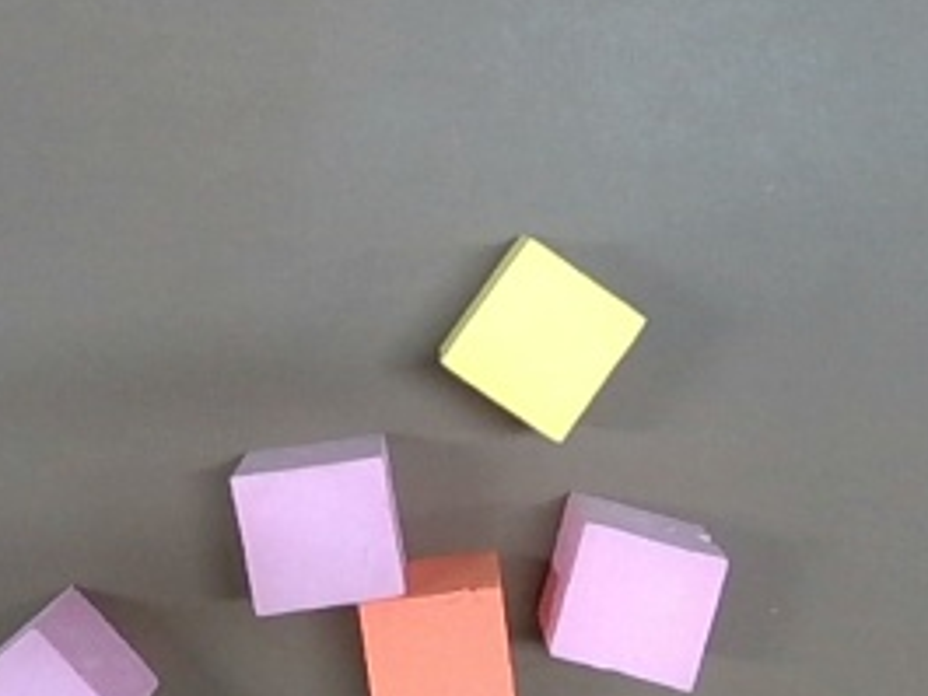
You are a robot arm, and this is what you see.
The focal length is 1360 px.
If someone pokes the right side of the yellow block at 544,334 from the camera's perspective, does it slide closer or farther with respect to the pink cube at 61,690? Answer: Closer.
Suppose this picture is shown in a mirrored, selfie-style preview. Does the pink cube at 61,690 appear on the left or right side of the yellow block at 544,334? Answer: Right.
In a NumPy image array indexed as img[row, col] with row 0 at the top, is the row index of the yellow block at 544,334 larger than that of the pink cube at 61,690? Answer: No.
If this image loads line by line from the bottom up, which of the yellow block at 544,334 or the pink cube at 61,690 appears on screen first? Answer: The pink cube.
